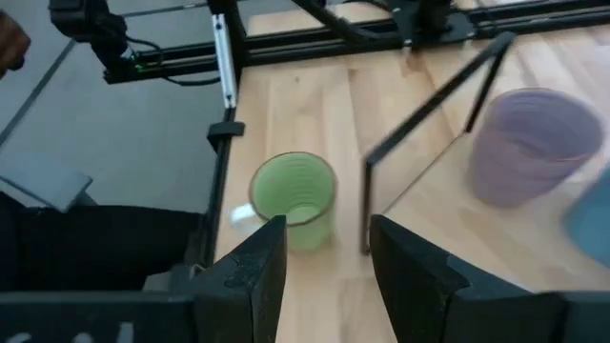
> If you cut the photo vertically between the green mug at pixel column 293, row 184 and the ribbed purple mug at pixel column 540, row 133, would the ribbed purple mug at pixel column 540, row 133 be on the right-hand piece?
yes
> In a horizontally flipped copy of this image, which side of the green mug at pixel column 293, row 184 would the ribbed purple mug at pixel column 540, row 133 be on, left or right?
left
